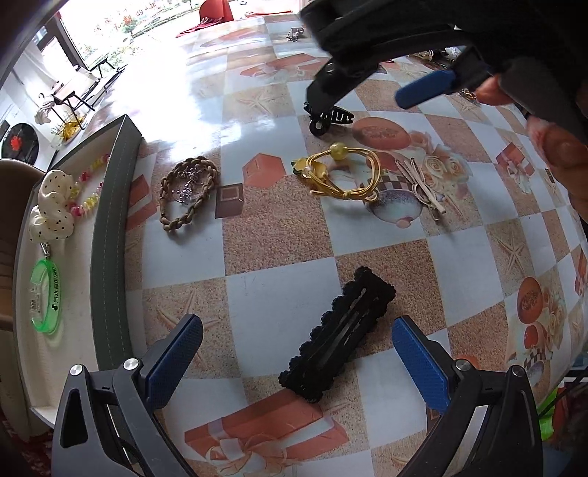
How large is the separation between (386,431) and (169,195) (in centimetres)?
22.5

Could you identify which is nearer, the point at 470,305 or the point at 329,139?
the point at 470,305

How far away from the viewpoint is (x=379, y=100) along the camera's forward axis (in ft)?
0.589

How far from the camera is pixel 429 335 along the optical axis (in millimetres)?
118

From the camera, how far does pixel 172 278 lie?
13.4 cm

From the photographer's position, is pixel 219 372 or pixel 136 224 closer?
pixel 219 372

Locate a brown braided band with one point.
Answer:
[187, 191]

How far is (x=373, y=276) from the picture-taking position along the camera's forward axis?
0.121 meters

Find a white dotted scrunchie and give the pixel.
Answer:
[53,207]

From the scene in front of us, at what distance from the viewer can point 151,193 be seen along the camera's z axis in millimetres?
155

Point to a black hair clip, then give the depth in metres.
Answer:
[336,336], 0.114 metres

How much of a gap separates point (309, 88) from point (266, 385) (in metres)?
0.171

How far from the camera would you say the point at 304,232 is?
0.458 feet

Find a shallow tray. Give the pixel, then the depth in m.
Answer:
(110,235), 0.124 m

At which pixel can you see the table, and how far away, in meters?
(279, 252), 0.136 meters

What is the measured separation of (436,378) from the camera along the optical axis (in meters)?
0.062

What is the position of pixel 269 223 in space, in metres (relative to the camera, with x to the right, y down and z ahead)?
(-0.017, -0.017, 0.143)

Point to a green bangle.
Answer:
(46, 293)

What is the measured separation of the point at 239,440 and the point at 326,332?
9.2cm

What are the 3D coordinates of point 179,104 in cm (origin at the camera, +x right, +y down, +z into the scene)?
(-13.2, -16.6, 19.1)

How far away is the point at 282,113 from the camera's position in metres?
0.174
